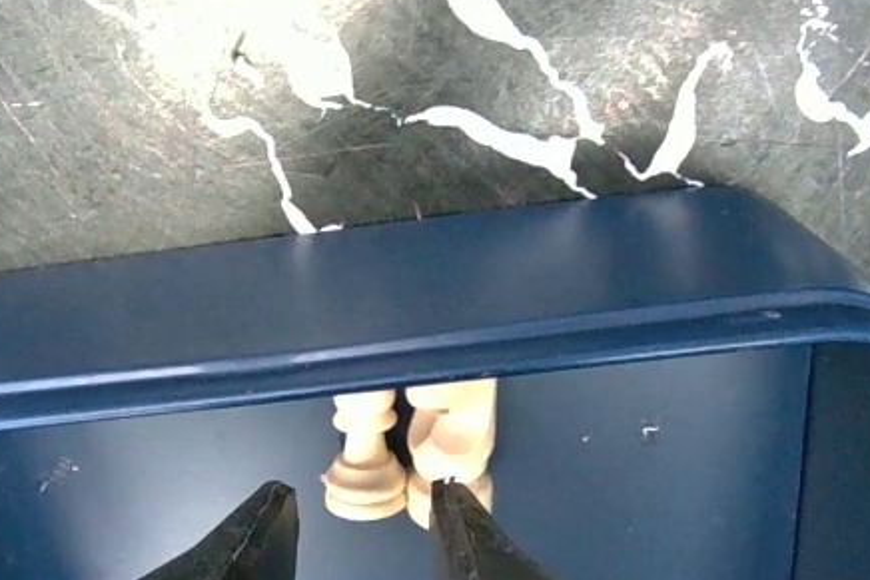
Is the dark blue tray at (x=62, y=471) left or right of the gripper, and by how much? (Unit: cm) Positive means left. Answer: +6.3
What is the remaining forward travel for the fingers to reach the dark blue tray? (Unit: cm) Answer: 2.3
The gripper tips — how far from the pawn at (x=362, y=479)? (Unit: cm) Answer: 1.4
